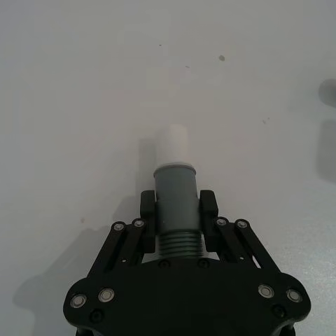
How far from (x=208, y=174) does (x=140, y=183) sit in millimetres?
43

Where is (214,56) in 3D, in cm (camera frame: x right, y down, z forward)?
(3.7, -8.8, 21.7)

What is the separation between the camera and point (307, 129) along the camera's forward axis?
0.208m

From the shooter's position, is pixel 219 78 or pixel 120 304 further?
pixel 219 78

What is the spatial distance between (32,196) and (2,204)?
0.050ft

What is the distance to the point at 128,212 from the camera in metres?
0.163

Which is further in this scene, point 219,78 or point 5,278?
point 219,78

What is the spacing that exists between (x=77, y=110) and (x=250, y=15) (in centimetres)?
17.9

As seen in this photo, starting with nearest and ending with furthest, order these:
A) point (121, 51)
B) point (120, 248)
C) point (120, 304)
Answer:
point (120, 304) < point (120, 248) < point (121, 51)

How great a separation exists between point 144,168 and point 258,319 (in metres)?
0.107

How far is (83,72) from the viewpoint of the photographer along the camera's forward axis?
190 mm

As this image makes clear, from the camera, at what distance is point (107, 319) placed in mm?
97

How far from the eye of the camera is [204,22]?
229 millimetres

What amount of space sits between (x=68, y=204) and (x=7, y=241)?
1.38 inches

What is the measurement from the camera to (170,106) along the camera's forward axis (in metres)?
0.192

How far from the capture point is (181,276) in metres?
0.113

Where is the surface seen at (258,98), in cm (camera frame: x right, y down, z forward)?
(6.9, -5.3, 20.9)

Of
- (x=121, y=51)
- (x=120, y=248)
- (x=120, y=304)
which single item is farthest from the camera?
(x=121, y=51)

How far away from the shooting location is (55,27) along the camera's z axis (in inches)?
7.86

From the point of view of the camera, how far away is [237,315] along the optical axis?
0.326 feet

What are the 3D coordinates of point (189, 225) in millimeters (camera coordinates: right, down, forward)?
(12, 32, 153)
